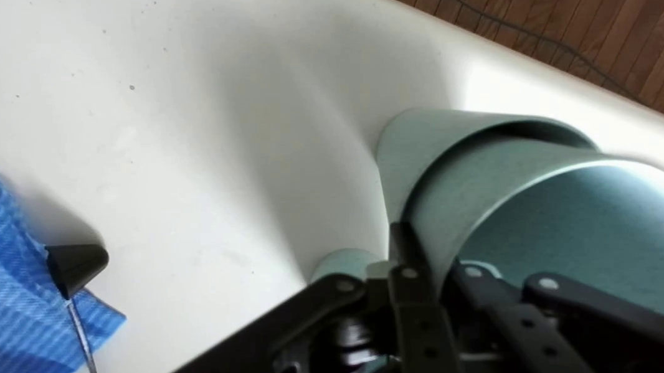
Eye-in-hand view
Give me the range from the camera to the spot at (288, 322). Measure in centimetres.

10.4 centimetres

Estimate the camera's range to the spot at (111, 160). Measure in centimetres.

27.8 centimetres

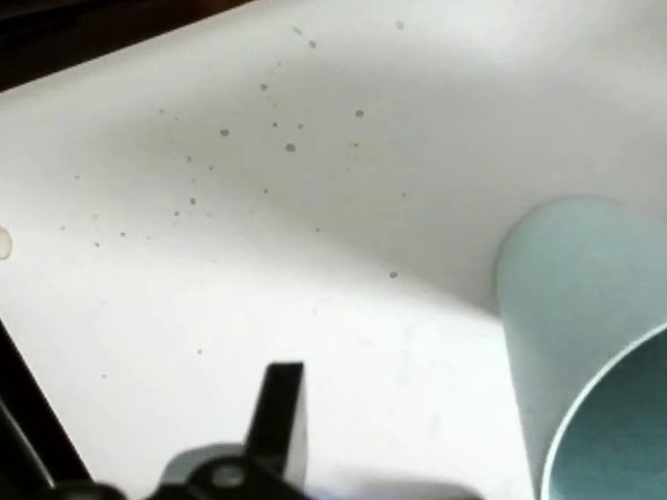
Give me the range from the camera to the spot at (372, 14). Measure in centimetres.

26.6 centimetres

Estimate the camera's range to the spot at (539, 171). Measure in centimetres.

28.2 centimetres

